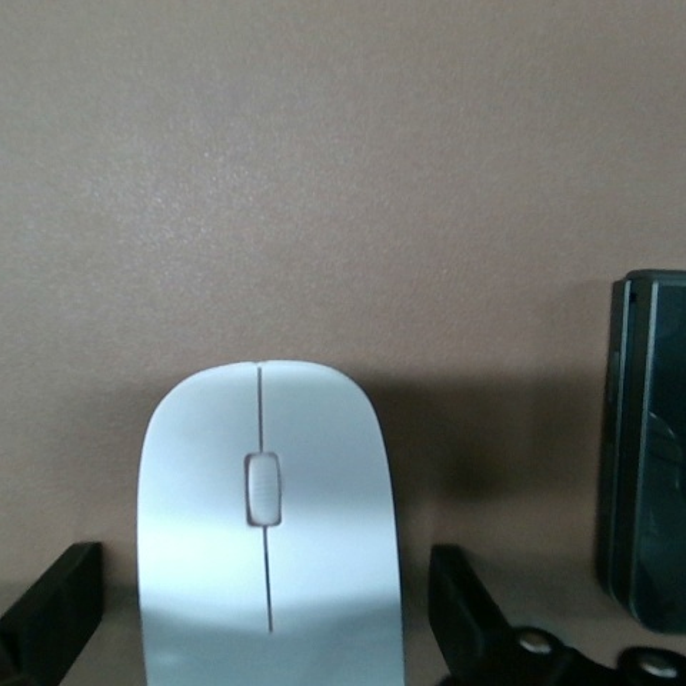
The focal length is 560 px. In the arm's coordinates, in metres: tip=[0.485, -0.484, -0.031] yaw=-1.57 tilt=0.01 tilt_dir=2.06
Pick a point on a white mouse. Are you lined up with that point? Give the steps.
White mouse: at (270, 558)
Going straight down, the gripper lands at: (266, 558)
Offset right in the image ≈ 0.003 m
Offset up in the image ≈ 0.018 m
Image right, in the arm's axes = (cos(yaw), sin(yaw)) = (cos(-1.57), sin(-1.57)) = (0.001, -1.000)
Image up, in the arm's axes = (-sin(yaw), cos(yaw)) = (1.000, 0.001)
Move = offset right × image right + offset up × image up = 0.003 × (0.001, -1.000) + 0.018 × (1.000, 0.001) = (0.018, -0.003) m
New position = tip + move = (0.485, -0.484) + (0.018, -0.003) = (0.503, -0.487) m
Length of the move = √(0.018² + (-0.003)²) = 0.018 m
Lined up (within 0.02 m)? 0.018 < 0.02, so yes
